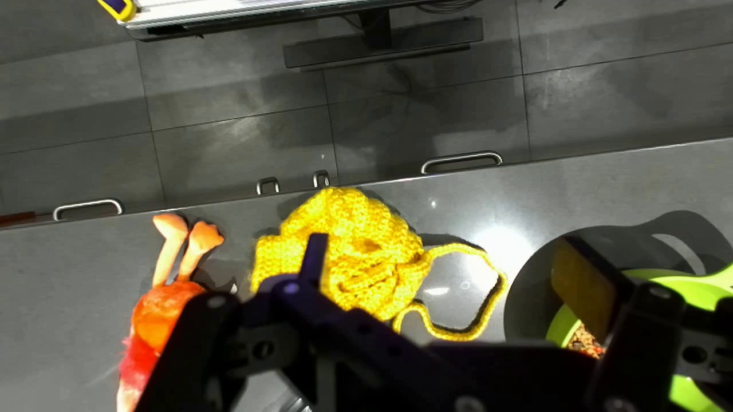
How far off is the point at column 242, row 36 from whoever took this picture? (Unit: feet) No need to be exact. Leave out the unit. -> 4
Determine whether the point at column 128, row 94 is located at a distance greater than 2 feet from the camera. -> Yes
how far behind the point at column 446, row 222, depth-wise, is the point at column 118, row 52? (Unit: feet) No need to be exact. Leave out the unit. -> 3
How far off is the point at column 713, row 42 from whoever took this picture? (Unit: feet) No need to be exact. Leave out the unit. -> 4
